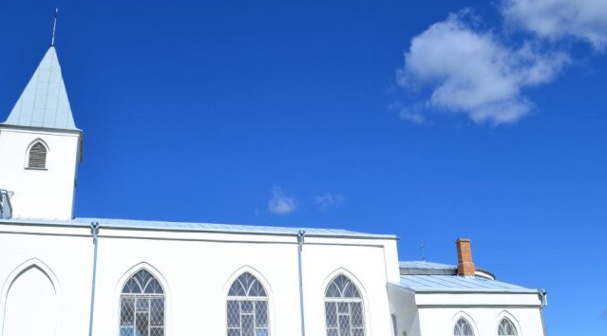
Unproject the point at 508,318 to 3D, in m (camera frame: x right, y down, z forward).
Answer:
(7.12, 5.25, 22.25)

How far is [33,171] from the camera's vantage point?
73.3 ft

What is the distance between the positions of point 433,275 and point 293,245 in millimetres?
7040

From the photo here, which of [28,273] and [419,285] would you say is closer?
[28,273]

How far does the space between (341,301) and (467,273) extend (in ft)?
23.7

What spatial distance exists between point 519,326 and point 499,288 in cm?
147

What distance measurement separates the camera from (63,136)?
2328 cm

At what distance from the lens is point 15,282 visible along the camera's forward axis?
18177 mm

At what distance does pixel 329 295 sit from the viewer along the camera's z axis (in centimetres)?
2158

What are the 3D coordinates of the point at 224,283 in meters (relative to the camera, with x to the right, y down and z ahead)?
(-2.57, 3.76, 20.31)

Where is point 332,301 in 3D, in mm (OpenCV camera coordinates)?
(1000, 4566, 21518)

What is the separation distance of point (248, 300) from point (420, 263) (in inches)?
428

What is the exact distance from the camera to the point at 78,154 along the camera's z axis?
24.3m

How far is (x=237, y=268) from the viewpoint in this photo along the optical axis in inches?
813

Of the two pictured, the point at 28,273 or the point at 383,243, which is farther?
the point at 383,243

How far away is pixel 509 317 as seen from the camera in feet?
73.0

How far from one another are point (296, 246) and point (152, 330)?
18.5 ft

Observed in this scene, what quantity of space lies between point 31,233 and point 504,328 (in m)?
16.1

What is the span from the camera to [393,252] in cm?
2281

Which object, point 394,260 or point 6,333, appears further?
point 394,260

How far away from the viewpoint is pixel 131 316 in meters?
19.0
